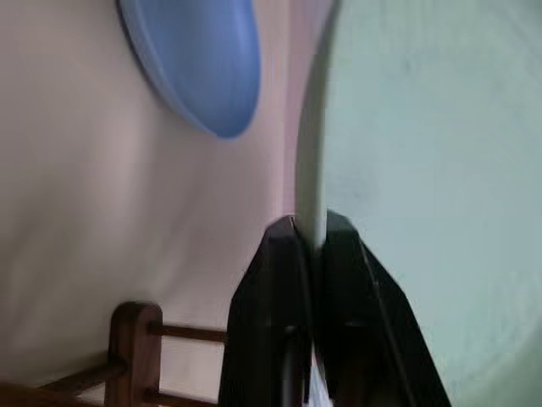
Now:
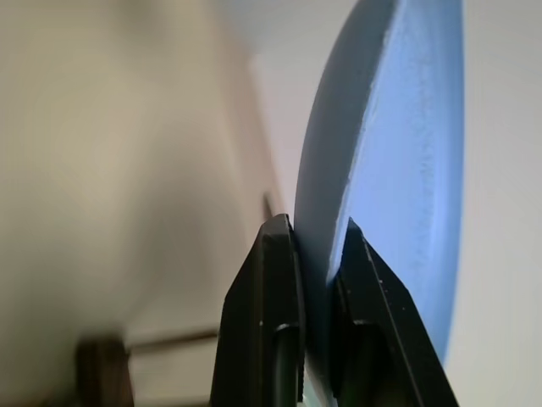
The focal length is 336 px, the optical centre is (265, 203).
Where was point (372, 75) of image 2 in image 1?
moved
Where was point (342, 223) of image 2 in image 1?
moved
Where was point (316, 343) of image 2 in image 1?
on the gripper
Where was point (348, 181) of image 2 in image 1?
moved
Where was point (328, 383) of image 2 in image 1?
on the gripper
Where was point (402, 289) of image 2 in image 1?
on the gripper
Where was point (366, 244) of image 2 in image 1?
on the gripper
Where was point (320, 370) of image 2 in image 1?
on the gripper
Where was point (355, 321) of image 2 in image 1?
on the gripper
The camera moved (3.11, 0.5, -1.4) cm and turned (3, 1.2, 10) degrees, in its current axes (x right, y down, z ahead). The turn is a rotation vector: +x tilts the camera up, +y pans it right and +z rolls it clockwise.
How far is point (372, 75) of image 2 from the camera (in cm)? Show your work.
Match in image 1: it moved, so can't triangulate
Depth by eye ≈ 6.6 cm
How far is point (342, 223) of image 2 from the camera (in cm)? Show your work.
Match in image 1: it moved, so can't triangulate
Depth by eye ≈ 6.5 cm
